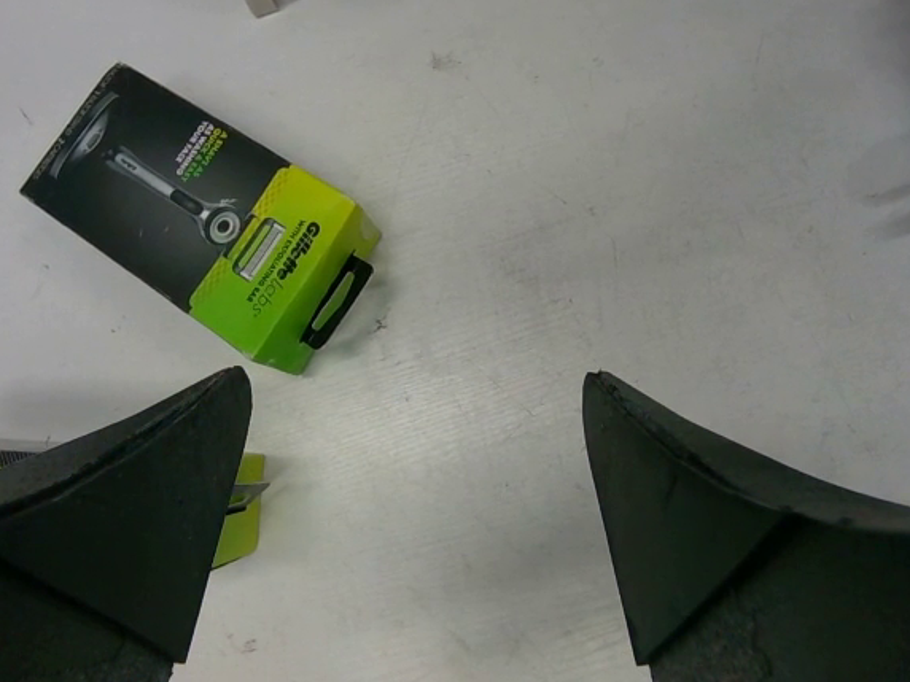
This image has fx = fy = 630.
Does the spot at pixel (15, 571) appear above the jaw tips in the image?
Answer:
No.
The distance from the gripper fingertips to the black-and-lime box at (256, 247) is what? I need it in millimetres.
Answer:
204 mm.
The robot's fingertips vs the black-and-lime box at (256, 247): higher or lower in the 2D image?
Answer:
Lower.
